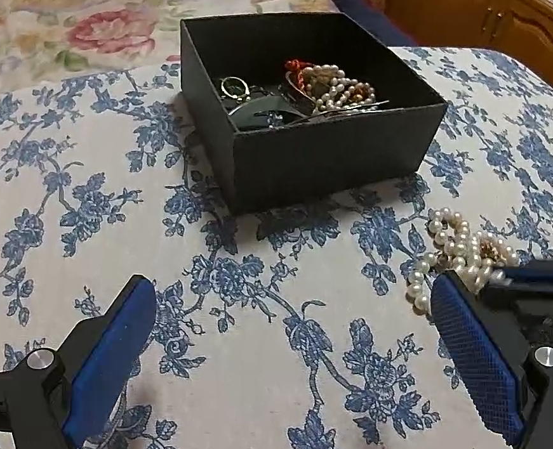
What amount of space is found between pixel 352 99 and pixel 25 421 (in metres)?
0.261

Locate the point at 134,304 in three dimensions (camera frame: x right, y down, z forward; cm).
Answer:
(-4.0, 2.3, 10.5)

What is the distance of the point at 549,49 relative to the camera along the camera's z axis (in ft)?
3.339

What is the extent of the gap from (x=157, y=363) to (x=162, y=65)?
23.5 cm

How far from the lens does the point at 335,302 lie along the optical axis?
0.597 ft

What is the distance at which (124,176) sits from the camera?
0.214 m

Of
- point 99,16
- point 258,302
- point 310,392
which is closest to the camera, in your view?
point 310,392

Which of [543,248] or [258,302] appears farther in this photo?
[543,248]

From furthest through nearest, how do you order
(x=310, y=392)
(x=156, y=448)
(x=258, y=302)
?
1. (x=258, y=302)
2. (x=310, y=392)
3. (x=156, y=448)

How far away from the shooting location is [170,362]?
6.09 inches

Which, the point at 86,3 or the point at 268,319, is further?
the point at 86,3

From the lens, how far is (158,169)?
0.221m

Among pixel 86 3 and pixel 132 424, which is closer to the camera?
pixel 132 424

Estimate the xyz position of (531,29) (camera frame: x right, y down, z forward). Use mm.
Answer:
(920, -675, 1055)

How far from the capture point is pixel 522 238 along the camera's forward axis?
220 mm

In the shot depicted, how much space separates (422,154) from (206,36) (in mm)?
164

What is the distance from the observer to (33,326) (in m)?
0.152

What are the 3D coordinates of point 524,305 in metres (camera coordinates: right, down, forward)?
(0.114, 0.042, 0.154)

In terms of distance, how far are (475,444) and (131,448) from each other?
0.475ft

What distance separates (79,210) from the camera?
0.640 feet

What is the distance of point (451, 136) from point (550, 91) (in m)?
0.243

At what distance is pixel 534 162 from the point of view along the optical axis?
274 mm

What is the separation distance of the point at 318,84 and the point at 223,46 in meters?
0.073
